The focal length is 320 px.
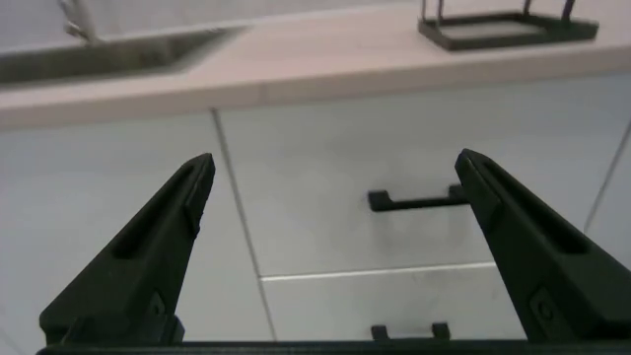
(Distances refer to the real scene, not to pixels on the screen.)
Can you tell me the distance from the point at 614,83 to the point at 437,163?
0.527 ft

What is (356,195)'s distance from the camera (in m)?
0.322

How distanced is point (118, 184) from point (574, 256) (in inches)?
13.06

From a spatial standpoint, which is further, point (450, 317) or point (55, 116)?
point (450, 317)

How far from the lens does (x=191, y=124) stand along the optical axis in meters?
0.270

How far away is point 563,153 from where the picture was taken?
12.23 inches

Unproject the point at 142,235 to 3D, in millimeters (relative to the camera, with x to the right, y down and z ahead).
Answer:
(-47, 15, 88)

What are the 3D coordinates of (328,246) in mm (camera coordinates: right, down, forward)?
(15, 71, 350)

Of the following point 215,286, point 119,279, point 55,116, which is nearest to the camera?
point 119,279

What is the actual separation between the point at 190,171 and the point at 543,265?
0.111 m

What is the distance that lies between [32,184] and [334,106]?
29.3cm

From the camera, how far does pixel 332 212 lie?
0.329 metres

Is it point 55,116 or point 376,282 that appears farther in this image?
point 376,282

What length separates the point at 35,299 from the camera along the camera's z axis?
1.223ft

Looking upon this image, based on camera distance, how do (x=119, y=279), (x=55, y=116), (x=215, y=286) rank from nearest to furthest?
(x=119, y=279) < (x=55, y=116) < (x=215, y=286)

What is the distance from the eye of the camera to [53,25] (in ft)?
2.397

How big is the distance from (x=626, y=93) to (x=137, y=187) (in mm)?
451

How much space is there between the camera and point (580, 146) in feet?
1.011

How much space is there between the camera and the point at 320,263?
0.362 meters

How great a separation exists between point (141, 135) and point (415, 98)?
234 mm

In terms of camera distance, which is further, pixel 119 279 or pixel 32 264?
pixel 32 264

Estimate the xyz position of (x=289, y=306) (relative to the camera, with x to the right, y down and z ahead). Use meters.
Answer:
(-0.031, 0.153, 0.391)

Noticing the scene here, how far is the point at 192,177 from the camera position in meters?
0.110
